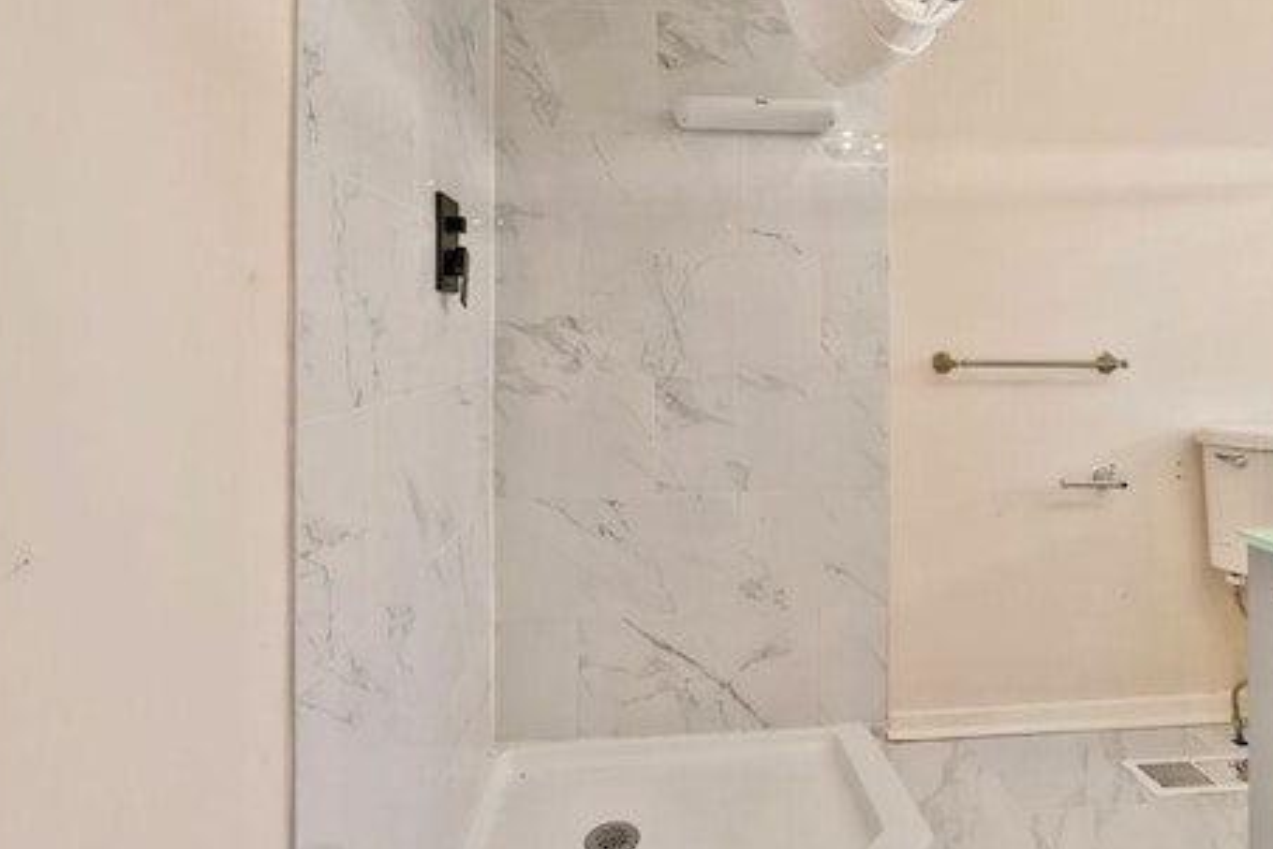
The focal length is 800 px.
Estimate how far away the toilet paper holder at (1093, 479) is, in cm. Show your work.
Edges: (1058, 484), (1127, 479)
Actual span ≈ 19.1 cm
Apparent span = √((1127 - 1058)² + (484 - 479)²) = 69 px
Distance = focal length · actual span / apparent span = 800 · 19.1 / 69 = 221.4 cm
